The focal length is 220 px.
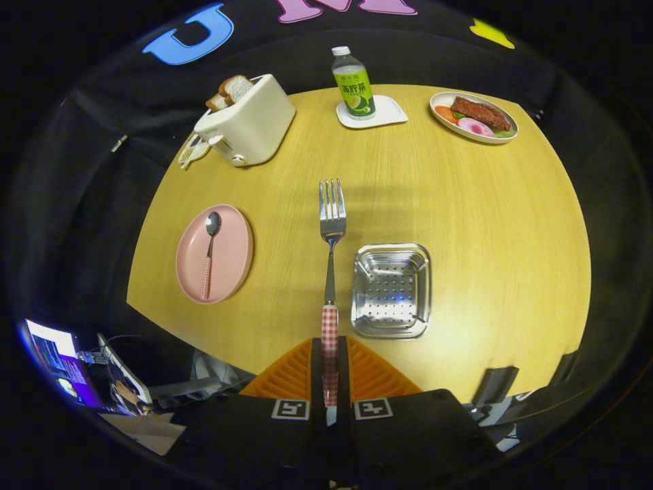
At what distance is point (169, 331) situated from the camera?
38.2 cm

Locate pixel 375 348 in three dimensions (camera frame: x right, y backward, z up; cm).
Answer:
(6.5, -26.2, -15.8)

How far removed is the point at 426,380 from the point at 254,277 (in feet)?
1.061

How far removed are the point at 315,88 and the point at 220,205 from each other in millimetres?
562

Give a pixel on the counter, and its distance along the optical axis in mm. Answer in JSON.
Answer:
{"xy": [490, 218], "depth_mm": 268}

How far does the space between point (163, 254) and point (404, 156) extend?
607mm

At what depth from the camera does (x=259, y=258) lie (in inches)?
14.58

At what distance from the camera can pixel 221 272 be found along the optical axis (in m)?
0.380

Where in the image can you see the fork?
(330, 231)

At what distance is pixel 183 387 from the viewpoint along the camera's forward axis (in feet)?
2.508

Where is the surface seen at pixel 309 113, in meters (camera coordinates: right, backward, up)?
(-0.047, -0.475, 0.386)

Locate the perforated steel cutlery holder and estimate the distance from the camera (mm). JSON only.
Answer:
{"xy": [392, 290], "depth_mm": 268}

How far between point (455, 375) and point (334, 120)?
1.936ft

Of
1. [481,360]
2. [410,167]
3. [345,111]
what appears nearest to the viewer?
[481,360]

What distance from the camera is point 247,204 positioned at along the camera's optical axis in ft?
1.383

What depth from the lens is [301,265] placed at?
0.340 meters

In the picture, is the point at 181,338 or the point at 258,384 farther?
the point at 181,338

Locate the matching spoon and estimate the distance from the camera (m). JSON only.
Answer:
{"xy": [209, 253], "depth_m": 0.398}

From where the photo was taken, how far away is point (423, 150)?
0.340 m

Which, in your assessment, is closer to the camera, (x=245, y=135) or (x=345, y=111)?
(x=245, y=135)

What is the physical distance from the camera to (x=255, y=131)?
0.357 meters
